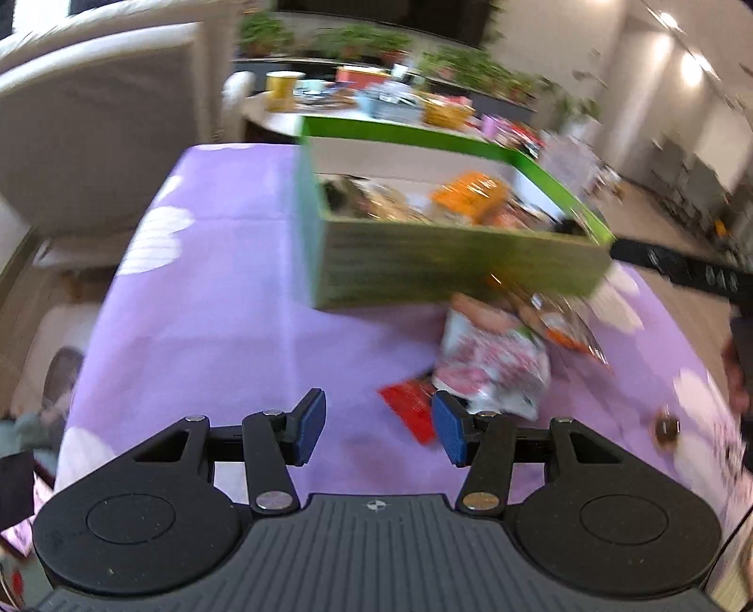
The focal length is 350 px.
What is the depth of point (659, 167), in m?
2.905
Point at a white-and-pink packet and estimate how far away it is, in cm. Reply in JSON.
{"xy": [490, 372], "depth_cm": 18.6}
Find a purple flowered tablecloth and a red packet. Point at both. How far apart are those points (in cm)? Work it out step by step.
Purple flowered tablecloth: at (197, 292), depth ≈ 21.4 cm
Red packet: at (410, 410), depth ≈ 18.0 cm
Offset in the image plane ≈ 15.1 cm
Depth offset = 21.4 - 18.0 = 3.4 cm
Total distance = √(offset in the image plane² + depth offset²) = √(15.1² + 3.4²) = 15.5 cm
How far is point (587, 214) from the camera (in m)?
0.304
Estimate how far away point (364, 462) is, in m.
0.162
